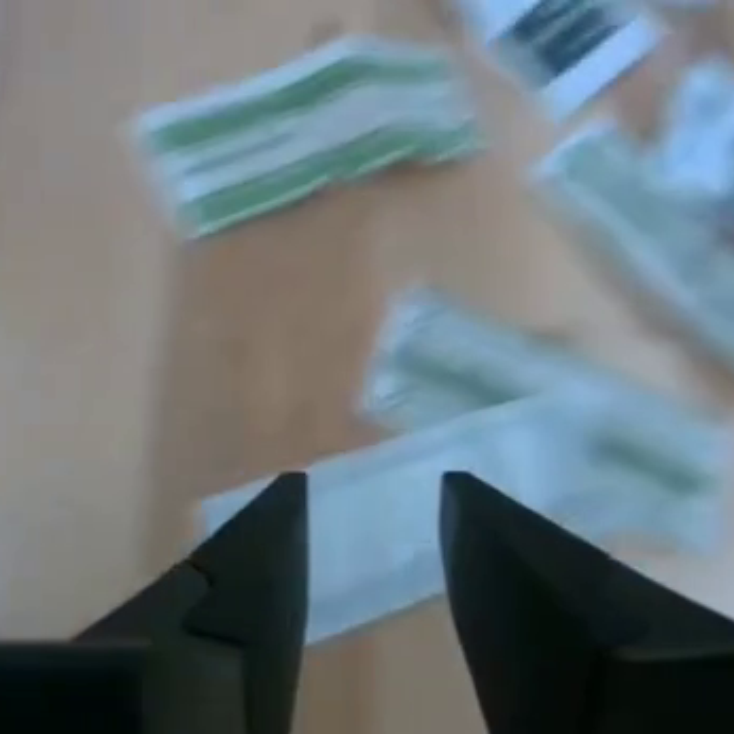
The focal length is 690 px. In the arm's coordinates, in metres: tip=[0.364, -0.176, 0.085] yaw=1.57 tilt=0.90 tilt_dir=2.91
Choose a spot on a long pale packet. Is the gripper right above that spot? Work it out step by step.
Long pale packet: at (380, 527)
Spot straight below the gripper: (320, 564)
Offset right in the picture ≈ 0.012 m
Offset up in the picture ≈ 0.008 m
Picture right, in the arm's axes = (cos(yaw), sin(yaw)) = (cos(1.57), sin(1.57)) = (0.001, 1.000)
Picture up, in the arm's axes = (-sin(yaw), cos(yaw)) = (-1.000, 0.001)
Move = offset right × picture right + offset up × picture up = 0.012 × (0.001, 1.000) + 0.008 × (-1.000, 0.001) = (-0.008, 0.012) m
Target = tip + move = (0.364, -0.176) + (-0.008, 0.012) = (0.356, -0.164) m
Distance to move = √((-0.008)² + 0.012²) = 0.014 m
Lined up (within 0.02 m)? 0.014 < 0.02, so yes
